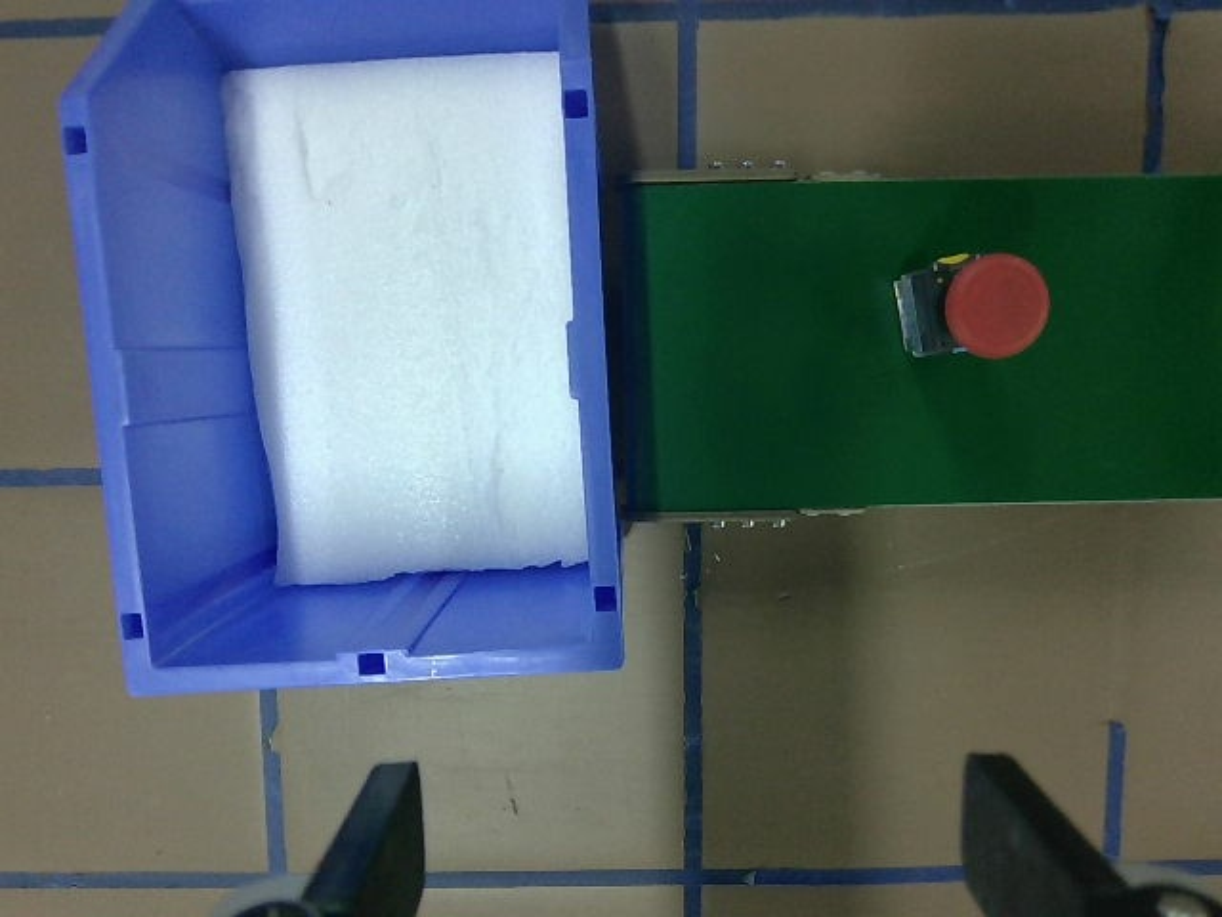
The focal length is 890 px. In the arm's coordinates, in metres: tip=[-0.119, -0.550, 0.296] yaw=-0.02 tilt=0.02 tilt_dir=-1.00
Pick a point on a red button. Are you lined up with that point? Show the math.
Red button: at (999, 300)
Spot straight below the gripper: (641, 520)
Offset right in the image ~ 0.135 m
Offset up in the image ~ 0.091 m
Image right, in the arm's axes = (cos(yaw), sin(yaw)) = (cos(-0.02), sin(-0.02)) = (1.000, -0.020)
Image up, in the arm's axes = (-sin(yaw), cos(yaw)) = (0.020, 1.000)
Move = offset right * image right + offset up * image up = 0.135 * (1.000, -0.020) + 0.091 * (0.020, 1.000) = (0.137, 0.088) m
Target = tip + move = (-0.119, -0.550) + (0.137, 0.088) = (0.018, -0.462) m
Length of the move = sqrt(0.137**2 + 0.088**2) = 0.163 m
Lined up (within 0.02 m)? 0.163 >= 0.02, so no
